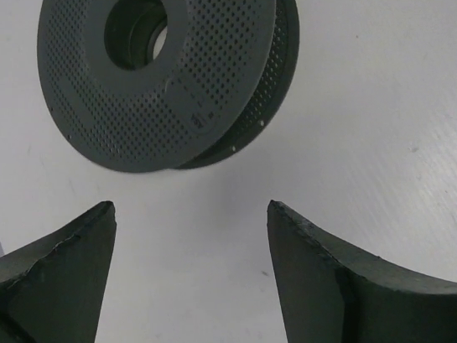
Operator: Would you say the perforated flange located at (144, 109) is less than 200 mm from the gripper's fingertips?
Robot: Yes
